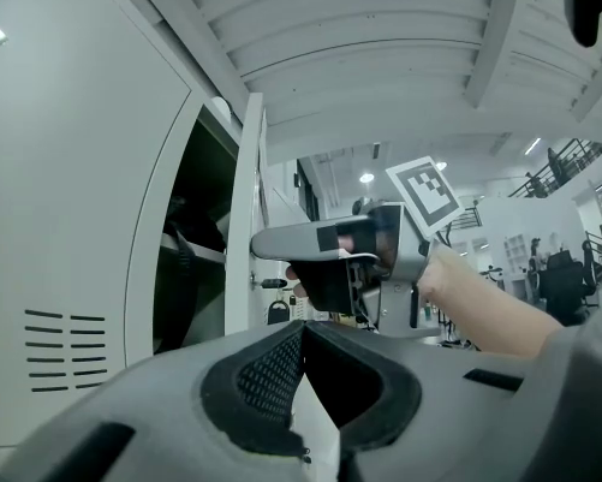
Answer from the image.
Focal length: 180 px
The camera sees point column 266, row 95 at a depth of 1121 millimetres.
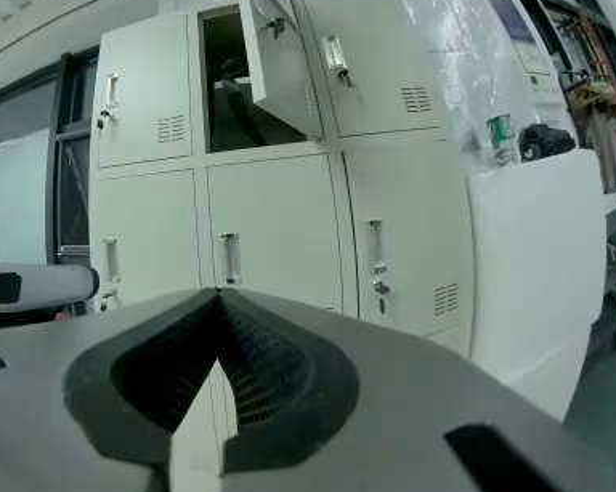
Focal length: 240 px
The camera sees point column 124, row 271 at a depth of 462 millimetres.
